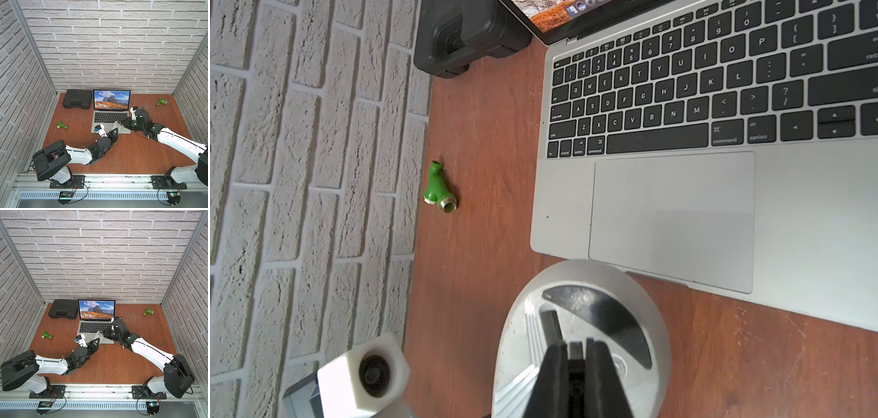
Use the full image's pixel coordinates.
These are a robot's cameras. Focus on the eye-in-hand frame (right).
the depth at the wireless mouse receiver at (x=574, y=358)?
roughly 3.7 inches
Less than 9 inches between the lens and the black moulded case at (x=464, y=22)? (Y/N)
N
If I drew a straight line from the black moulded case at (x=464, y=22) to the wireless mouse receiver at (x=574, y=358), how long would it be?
roughly 15.8 inches
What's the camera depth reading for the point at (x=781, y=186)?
roughly 7.4 inches
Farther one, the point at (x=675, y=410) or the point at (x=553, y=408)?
the point at (x=675, y=410)
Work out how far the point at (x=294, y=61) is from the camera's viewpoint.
roughly 22.1 inches
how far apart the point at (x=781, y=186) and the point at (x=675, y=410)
roughly 6.5 inches
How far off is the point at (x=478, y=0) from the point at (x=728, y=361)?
roughly 16.0 inches
